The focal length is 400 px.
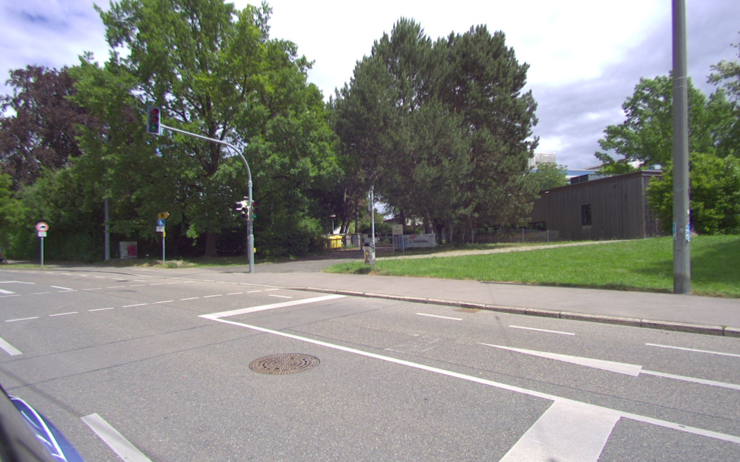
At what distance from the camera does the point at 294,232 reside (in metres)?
29.0

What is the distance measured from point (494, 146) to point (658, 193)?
372 inches

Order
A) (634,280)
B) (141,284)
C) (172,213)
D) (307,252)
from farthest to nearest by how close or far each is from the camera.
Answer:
1. (307,252)
2. (172,213)
3. (141,284)
4. (634,280)

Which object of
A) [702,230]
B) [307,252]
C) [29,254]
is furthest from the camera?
[29,254]

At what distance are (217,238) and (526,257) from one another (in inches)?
904

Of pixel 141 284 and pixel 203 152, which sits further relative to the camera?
pixel 203 152

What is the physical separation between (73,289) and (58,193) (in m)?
20.3

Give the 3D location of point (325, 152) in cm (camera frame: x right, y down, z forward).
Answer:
(-282, -486, 2544)

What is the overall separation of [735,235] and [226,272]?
24594 millimetres

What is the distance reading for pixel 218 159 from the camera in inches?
1149

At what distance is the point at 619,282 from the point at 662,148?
4047cm

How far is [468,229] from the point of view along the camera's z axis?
32958 millimetres

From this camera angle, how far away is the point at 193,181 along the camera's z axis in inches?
1112

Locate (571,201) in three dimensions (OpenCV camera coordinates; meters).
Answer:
(16.94, -2.44, 33.86)

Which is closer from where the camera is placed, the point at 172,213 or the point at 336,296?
the point at 336,296

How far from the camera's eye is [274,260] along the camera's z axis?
27563 mm

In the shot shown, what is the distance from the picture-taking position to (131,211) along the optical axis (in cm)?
3047

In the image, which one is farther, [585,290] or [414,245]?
[414,245]

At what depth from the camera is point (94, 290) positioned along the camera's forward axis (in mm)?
13119

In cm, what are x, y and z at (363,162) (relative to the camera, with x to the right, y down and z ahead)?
(-46, -472, 2821)

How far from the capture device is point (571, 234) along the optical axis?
111 ft

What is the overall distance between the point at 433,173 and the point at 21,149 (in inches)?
1469

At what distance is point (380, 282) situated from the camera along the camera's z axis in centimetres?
1331
